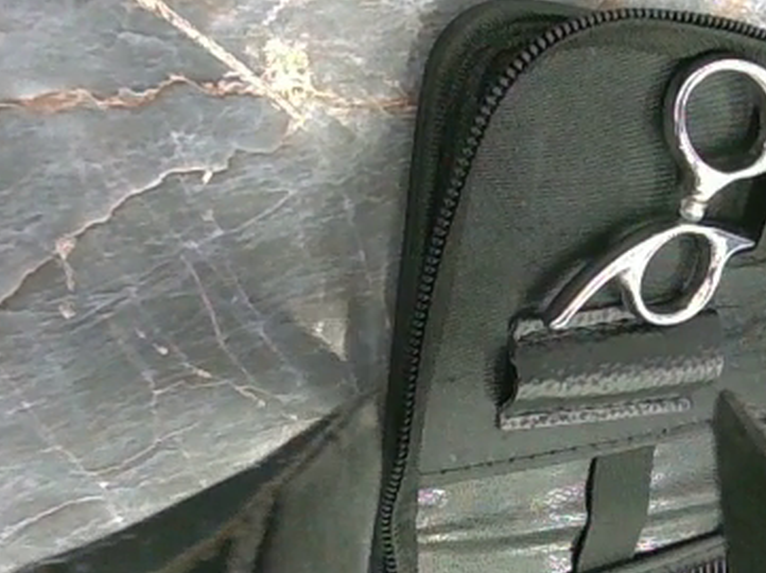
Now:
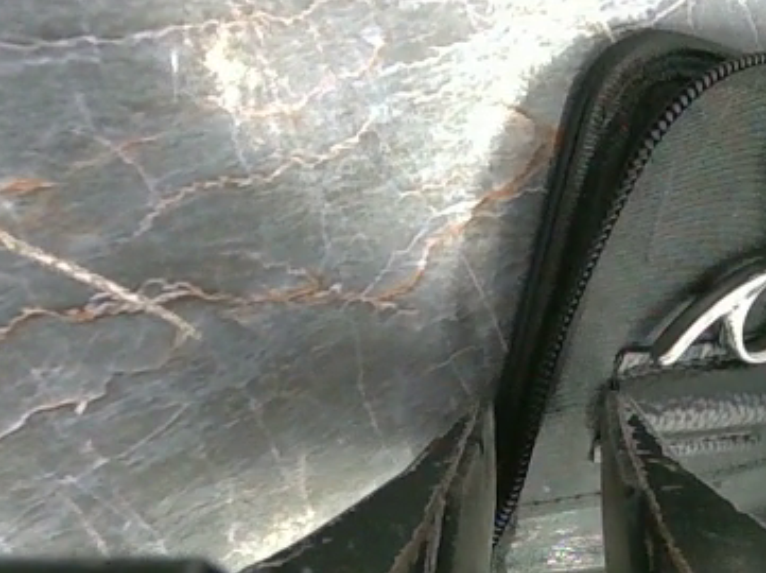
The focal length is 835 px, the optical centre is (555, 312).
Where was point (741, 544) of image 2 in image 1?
on the gripper
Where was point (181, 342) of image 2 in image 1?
[292, 132]
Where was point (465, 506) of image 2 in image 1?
on the gripper
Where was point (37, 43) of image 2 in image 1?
out of view
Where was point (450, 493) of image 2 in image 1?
on the gripper
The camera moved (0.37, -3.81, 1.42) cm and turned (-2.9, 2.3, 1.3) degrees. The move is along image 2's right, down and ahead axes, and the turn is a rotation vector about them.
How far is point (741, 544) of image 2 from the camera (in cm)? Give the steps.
Match in image 1: it moves with the camera, so can't triangulate
Depth ≈ 8.4 cm
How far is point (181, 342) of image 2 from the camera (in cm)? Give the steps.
Match in image 1: (292, 132)
Lens distortion: small
With the camera's turn undone = (292, 132) rotated by (2.9, -2.3, -1.3) degrees = (247, 91)
Disparity in y = 91 - 342 = -251 px
Pixels from centre = 91 - 312 = -221 px
Depth = (focal length · move down - pixels from centre · move ahead) / disparity = (835 · (-3.81) - (-221) · 1.42) / (-251) = (-3181.35 - (-313.82)) / (-251) = -2867.53 / (-251) = 11.4 cm
